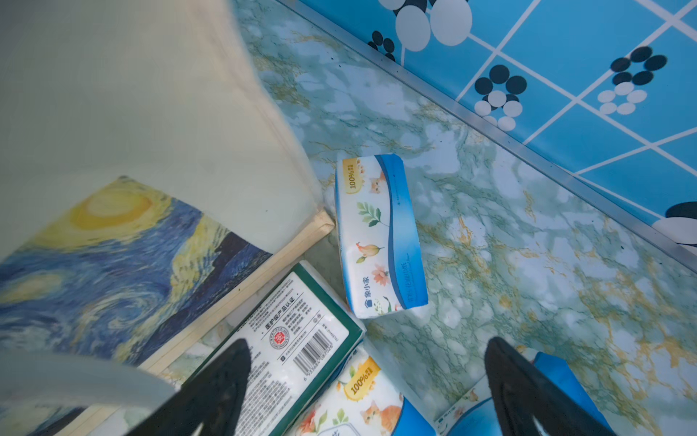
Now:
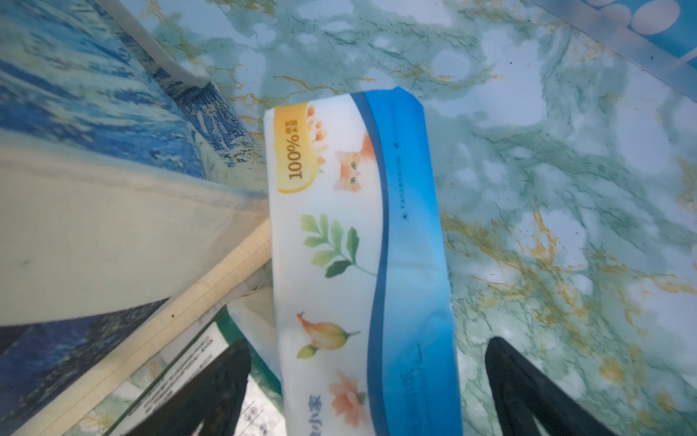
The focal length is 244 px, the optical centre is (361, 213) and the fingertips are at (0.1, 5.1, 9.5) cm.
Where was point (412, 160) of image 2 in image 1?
[400, 182]
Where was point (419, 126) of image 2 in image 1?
[402, 169]
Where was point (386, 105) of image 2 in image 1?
[389, 160]
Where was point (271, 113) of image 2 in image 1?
[341, 162]
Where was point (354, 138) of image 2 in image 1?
[377, 173]
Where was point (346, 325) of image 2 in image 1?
[378, 245]
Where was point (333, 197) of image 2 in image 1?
[369, 195]
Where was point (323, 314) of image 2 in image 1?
[368, 242]
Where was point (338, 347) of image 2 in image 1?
[375, 254]
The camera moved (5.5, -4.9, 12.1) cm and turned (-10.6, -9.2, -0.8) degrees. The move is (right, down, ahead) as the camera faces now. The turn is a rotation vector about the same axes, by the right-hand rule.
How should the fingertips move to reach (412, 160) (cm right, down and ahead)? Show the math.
Same point in image 1: (400, 182)
Lens distortion: small, but non-square pixels can throw off triangulation
Estimated depth: about 8.8 cm
Right of the camera = (x - centre x) * depth / focal length = (412 - 361) * 8.8 / 244 = 1.8 cm
Down from the camera = (y - centre y) * depth / focal length = (160 - 213) * 8.8 / 244 = -1.9 cm
Offset = (right, down, depth) - fingertips = (1.8, -1.9, 8.8) - (0.1, 5.1, 9.5) = (1.7, -7.0, -0.7) cm
Is that point where the fingertips would close? no
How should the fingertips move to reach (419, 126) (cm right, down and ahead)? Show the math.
Same point in image 1: (402, 169)
Lens distortion: small
Corrected for the turn = (402, 169) rotated by (10.6, 9.2, 0.8) degrees = (448, 118)
Parallax in x = 448 - 419 = 29 px
Pixels from centre = 448 - 361 = 87 px
Depth = (focal length * move right - pixels from centre * move ahead) / parallax = (244 * 5.5 - 87 * 12.1) / 29 = (1342 - 1052.7) / 29 = 289.3 / 29 = 10.0 cm
Right of the camera: about 2.3 cm
Down from the camera: about -3.3 cm
Offset = (right, down, depth) - fingertips = (2.3, -3.3, 10.0) - (0.1, 5.1, 9.5) = (2.2, -8.4, 0.5) cm
Is that point where the fingertips would close? no
